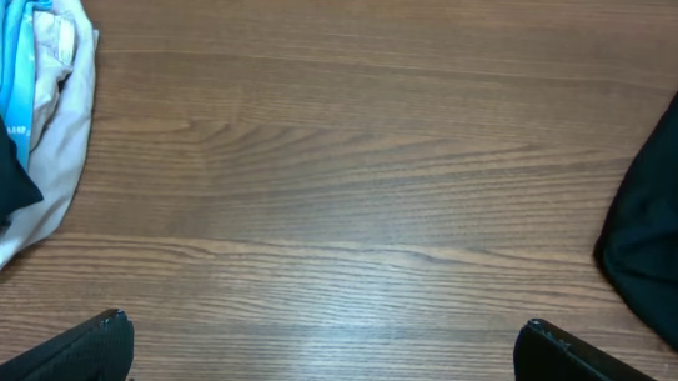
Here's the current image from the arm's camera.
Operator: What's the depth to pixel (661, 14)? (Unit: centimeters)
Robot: roughly 57.3 centimeters
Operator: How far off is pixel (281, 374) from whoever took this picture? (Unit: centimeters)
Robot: roughly 31.6 centimeters
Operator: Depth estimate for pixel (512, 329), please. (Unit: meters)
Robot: roughly 0.357 meters
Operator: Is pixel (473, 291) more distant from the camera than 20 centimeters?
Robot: yes
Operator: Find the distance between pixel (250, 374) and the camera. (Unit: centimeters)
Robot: roughly 31.3 centimeters
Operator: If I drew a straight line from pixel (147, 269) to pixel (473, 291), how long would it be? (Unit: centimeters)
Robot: roughly 28.4 centimeters
